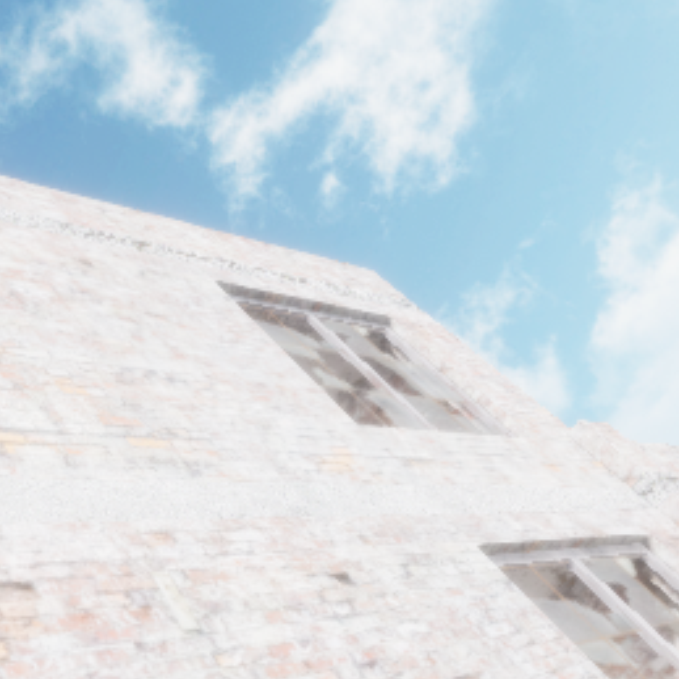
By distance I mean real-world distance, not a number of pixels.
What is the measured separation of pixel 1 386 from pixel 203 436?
1.29 metres

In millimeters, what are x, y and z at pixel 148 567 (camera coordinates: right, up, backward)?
(-884, -1060, -3699)

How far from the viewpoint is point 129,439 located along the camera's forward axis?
4602 millimetres

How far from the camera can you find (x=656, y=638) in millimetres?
6184

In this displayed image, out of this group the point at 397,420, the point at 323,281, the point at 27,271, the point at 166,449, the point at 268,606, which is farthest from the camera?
the point at 397,420

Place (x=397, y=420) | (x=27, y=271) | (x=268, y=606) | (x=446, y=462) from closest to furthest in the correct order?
(x=268, y=606) → (x=27, y=271) → (x=446, y=462) → (x=397, y=420)

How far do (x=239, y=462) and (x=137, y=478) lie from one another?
0.87 m

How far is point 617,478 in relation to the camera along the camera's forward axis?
863 cm

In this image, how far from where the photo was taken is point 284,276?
909 centimetres

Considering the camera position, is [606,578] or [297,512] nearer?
[297,512]

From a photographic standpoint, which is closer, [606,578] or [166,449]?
[166,449]

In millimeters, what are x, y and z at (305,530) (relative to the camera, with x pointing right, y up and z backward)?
(-209, -1101, -4736)

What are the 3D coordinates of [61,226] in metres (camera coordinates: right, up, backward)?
(-2.40, 0.96, -7.05)

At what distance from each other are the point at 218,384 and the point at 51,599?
281 cm

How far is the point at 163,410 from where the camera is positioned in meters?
5.12

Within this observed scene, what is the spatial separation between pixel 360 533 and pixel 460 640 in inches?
33.0

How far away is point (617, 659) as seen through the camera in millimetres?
8077

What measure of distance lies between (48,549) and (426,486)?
130 inches

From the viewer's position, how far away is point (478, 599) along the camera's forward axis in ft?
16.7

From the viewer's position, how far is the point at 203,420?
5267mm

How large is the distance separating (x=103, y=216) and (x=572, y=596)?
5.76m

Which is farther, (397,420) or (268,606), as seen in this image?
(397,420)

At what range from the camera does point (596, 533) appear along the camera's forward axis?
7.04 m
